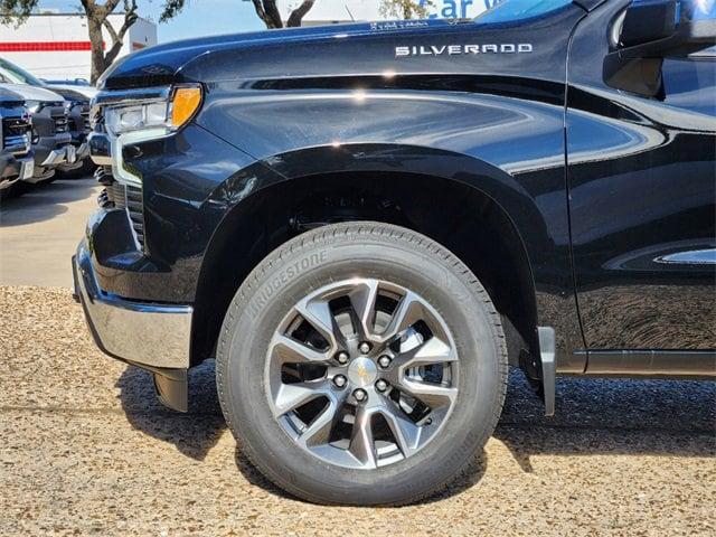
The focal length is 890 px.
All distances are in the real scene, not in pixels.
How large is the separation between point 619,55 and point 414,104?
0.67m

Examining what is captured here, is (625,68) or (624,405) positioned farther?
(624,405)

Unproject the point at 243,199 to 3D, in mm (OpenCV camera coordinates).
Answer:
(-364, -219, 2828)

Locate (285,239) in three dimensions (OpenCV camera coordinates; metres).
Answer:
(-0.27, -0.11, 3.28)

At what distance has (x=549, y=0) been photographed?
3.14m

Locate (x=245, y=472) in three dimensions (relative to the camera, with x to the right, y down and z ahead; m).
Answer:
(-0.41, 0.75, 3.25)

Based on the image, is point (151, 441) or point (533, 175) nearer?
point (533, 175)

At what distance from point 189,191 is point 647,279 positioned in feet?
4.88

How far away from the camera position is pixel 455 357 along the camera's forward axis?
9.39 feet

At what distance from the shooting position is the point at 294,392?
114 inches

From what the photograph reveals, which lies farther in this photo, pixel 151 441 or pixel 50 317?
pixel 50 317

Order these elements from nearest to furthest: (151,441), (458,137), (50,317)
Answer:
1. (458,137)
2. (151,441)
3. (50,317)

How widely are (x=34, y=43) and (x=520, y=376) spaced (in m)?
48.4

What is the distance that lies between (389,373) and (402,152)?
28.0 inches

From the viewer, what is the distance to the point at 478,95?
9.34 feet

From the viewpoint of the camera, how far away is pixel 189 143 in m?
2.83

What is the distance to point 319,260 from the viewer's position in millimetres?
2840

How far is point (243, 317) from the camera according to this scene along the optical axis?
112 inches

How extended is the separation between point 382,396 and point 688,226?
112 centimetres

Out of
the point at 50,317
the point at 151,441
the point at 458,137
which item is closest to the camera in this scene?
the point at 458,137

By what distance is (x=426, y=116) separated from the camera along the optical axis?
2.81 metres

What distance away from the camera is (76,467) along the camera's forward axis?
10.8 feet

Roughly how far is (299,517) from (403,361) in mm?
610
